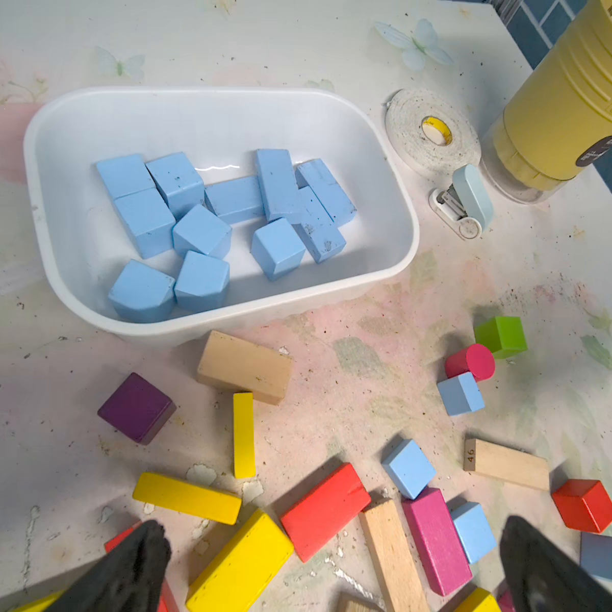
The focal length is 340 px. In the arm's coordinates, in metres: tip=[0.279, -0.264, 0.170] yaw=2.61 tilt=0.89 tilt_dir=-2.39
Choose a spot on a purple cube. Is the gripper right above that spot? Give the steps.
Purple cube: at (136, 411)
Going straight down, the gripper lands at: (257, 492)
Offset right in the image ~ -0.077 m
Offset up in the image ~ 0.044 m
Image right, in the arm's axes = (cos(yaw), sin(yaw)) = (cos(2.61), sin(2.61)) = (-0.862, 0.507)
Image up, in the arm's axes = (-sin(yaw), cos(yaw)) = (-0.507, -0.862)
Move = offset right * image right + offset up * image up = -0.077 * (-0.862, 0.507) + 0.044 * (-0.507, -0.862) = (0.044, -0.077) m
Goal = tip + move = (0.279, -0.264) + (0.044, -0.077) = (0.323, -0.341) m
Distance to move = sqrt(0.044**2 + (-0.077)**2) = 0.089 m
Lined up (within 0.02 m)? 0.089 >= 0.02, so no
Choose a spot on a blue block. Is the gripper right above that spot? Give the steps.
Blue block: at (140, 294)
Going straight down, the gripper lands at: (257, 492)
Offset right in the image ~ -0.087 m
Offset up in the image ~ 0.114 m
Image right, in the arm's axes = (cos(yaw), sin(yaw)) = (cos(2.61), sin(2.61)) = (-0.862, 0.507)
Image up, in the arm's axes = (-sin(yaw), cos(yaw)) = (-0.507, -0.862)
Move = offset right * image right + offset up * image up = -0.087 * (-0.862, 0.507) + 0.114 * (-0.507, -0.862) = (0.017, -0.142) m
Goal = tip + move = (0.279, -0.264) + (0.017, -0.142) = (0.296, -0.406) m
Distance to move = sqrt(0.017**2 + (-0.142)**2) = 0.143 m
Lined up (within 0.02 m)? 0.143 >= 0.02, so no
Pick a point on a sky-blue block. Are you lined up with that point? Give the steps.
Sky-blue block: at (177, 179)
Going straight down, the gripper lands at: (257, 492)
Offset right in the image ~ -0.076 m
Offset up in the image ~ 0.201 m
Image right, in the arm's axes = (cos(yaw), sin(yaw)) = (cos(2.61), sin(2.61)) = (-0.862, 0.507)
Image up, in the arm's axes = (-sin(yaw), cos(yaw)) = (-0.507, -0.862)
Move = offset right * image right + offset up * image up = -0.076 * (-0.862, 0.507) + 0.201 * (-0.507, -0.862) = (-0.036, -0.212) m
Goal = tip + move = (0.279, -0.264) + (-0.036, -0.212) = (0.243, -0.476) m
Distance to move = sqrt((-0.036)**2 + (-0.212)**2) = 0.215 m
Lined up (within 0.02 m)? 0.215 >= 0.02, so no
